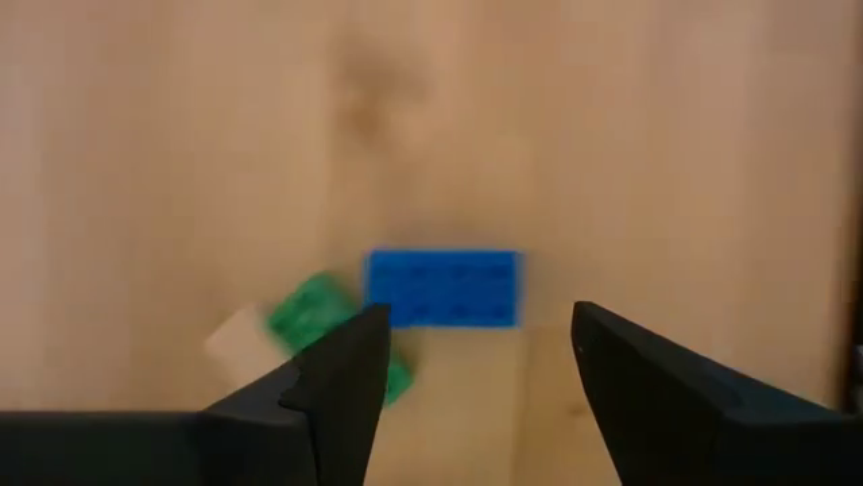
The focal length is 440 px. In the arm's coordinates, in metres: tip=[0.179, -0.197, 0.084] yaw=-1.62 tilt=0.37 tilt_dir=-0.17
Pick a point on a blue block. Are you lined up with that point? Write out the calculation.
Blue block: pixel (442, 286)
Where the gripper would land: (450, 294)
Gap right in the image ≈ -0.003 m
Gap up in the image ≈ 0.004 m
Image right, in the arm's axes = (cos(yaw), sin(yaw)) = (cos(-1.62), sin(-1.62)) = (-0.049, -0.999)
Image up, in the arm's axes = (-sin(yaw), cos(yaw)) = (0.999, -0.049)
Move = gap right × image right + gap up × image up = -0.003 × (-0.049, -0.999) + 0.004 × (0.999, -0.049) = (0.004, 0.003) m
New position = tip + move = (0.179, -0.197) + (0.004, 0.003) = (0.183, -0.194) m
Length of the move = √(0.004² + 0.003²) = 0.005 m
Lined up (within 0.02 m)? 0.005 < 0.02, so yes
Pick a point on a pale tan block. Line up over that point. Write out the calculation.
Pale tan block: pixel (239, 336)
Where the gripper would land: (450, 294)
Gap right in the image ≈ -0.101 m
Gap up in the image ≈ -0.022 m
Image right, in the arm's axes = (cos(yaw), sin(yaw)) = (cos(-1.62), sin(-1.62)) = (-0.049, -0.999)
Image up, in the arm's axes = (-sin(yaw), cos(yaw)) = (0.999, -0.049)
Move = gap right × image right + gap up × image up = -0.101 × (-0.049, -0.999) + (-0.022) × (0.999, -0.049) = (-0.017, 0.102) m
New position = tip + move = (0.179, -0.197) + (-0.017, 0.102) = (0.162, -0.095) m
Length of the move = √((-0.017)² + 0.102²) = 0.103 m
Already lined up (within 0.02 m)? 0.103 ≥ 0.02, so no
